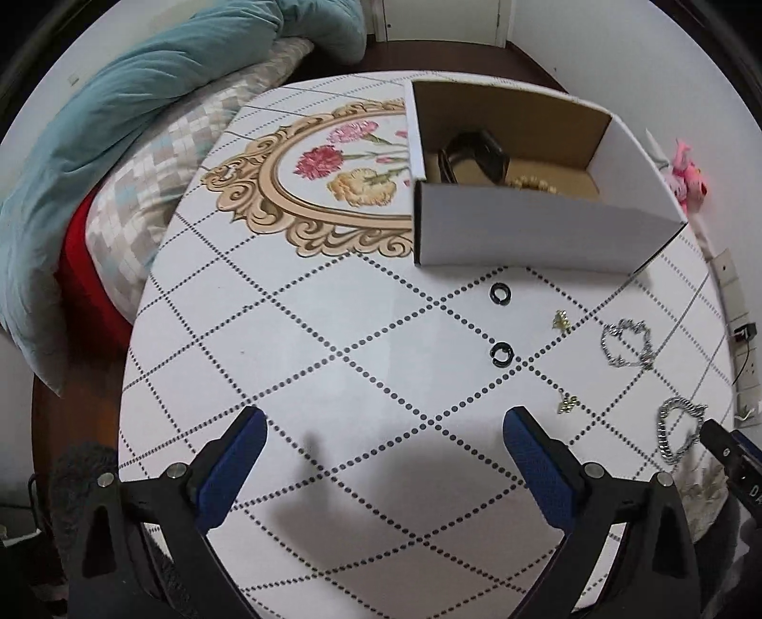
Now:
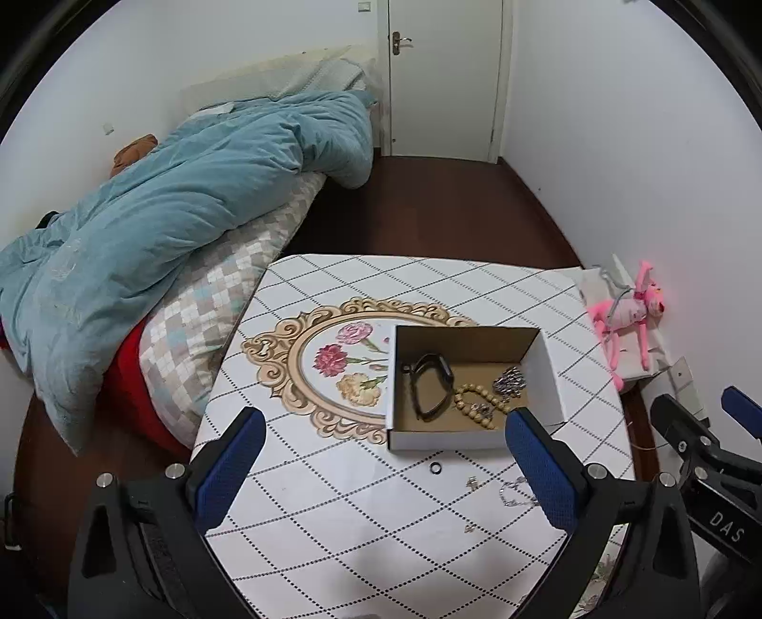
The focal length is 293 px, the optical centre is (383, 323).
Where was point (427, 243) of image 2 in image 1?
hidden
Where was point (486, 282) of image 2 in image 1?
hidden
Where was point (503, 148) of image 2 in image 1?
[511, 33]
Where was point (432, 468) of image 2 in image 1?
[495, 293]
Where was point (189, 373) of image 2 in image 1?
[138, 230]
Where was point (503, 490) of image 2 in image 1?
[605, 338]
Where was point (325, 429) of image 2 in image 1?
[309, 245]
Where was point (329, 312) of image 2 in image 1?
[317, 119]
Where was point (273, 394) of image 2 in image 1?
[235, 217]
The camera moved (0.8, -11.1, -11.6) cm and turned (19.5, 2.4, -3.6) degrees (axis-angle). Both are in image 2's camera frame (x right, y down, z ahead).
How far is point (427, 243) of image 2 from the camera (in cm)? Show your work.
Same point in image 1: hidden, so can't triangulate
Depth by eye ≈ 127.6 cm
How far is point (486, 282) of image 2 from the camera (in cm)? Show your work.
Same point in image 1: hidden, so can't triangulate
Depth by eye ≈ 46.4 cm
